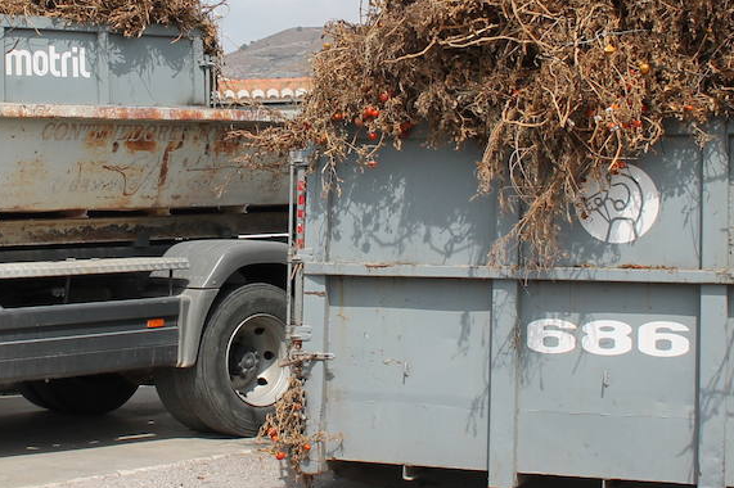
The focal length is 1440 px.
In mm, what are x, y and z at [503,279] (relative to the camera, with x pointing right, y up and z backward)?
(609, -155, -6703)

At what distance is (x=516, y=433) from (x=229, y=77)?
4.18 metres

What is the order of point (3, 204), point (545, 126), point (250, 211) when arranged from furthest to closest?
point (250, 211)
point (3, 204)
point (545, 126)

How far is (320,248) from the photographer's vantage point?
7.04 m

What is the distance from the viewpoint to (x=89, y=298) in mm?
9028

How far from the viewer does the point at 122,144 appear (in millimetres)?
8848

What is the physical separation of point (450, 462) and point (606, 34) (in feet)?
6.87

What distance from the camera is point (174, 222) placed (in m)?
9.64

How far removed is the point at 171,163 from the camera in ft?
30.3

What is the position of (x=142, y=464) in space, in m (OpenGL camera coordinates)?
(-1.33, -1.30, -8.54)

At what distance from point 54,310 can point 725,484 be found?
4059 millimetres

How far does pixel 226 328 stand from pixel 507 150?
3.37 metres

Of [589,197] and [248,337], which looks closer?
[589,197]

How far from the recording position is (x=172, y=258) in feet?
30.5

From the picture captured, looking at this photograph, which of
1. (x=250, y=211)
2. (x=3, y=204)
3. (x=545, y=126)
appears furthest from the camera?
(x=250, y=211)

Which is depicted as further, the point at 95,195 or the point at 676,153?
the point at 95,195

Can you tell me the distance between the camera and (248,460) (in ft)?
27.7

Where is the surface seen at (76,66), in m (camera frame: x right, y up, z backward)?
(-1.84, 1.13, -9.01)

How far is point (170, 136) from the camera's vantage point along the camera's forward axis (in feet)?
29.8

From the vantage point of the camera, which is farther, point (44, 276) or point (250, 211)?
point (250, 211)

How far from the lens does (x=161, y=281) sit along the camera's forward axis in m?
9.31

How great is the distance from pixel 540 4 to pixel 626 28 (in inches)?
15.9

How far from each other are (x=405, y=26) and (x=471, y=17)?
1.00 ft
